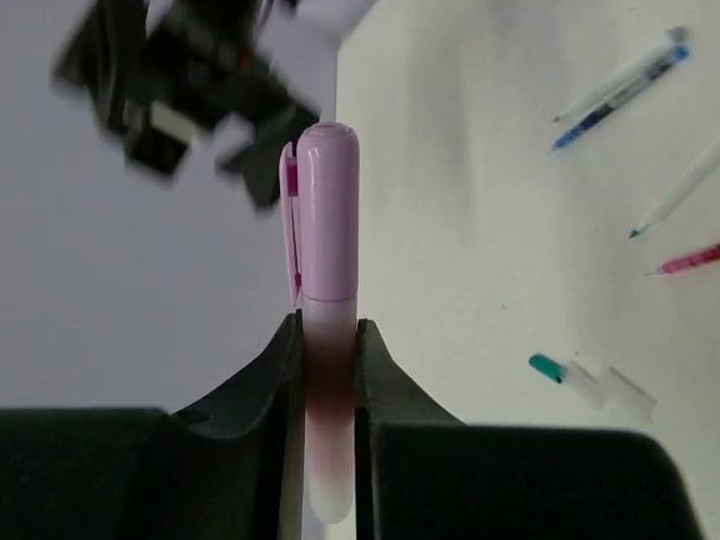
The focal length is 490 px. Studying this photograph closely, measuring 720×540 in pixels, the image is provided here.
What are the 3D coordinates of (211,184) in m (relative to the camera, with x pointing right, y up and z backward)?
(-0.221, 0.127, -0.726)

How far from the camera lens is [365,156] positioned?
0.737 meters

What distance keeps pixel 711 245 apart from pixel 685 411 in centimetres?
10.7

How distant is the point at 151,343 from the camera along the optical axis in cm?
62.1

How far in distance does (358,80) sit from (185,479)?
0.825 m

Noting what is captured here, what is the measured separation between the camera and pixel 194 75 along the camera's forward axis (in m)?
0.285

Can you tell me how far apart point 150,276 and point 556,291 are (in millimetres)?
501

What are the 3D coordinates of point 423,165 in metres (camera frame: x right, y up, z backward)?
(0.077, 0.128, -0.602)

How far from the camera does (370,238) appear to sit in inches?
26.93

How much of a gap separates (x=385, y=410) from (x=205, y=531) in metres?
0.035

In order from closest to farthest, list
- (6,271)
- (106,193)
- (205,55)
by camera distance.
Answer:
(205,55) < (6,271) < (106,193)

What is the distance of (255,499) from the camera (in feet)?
0.204

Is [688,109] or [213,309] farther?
[213,309]

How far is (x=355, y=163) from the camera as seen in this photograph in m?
0.116

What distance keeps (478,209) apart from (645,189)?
17.3 cm

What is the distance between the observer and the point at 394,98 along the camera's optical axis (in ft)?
2.262

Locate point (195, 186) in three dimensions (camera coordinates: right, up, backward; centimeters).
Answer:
(-24.0, 12.1, -71.2)

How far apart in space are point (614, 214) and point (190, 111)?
1.027 ft

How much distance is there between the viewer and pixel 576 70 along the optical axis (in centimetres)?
42.2

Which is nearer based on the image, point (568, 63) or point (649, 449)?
point (649, 449)

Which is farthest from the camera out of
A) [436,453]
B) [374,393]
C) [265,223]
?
[265,223]

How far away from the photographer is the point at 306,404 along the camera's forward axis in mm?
128

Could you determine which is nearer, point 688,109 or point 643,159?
point 688,109
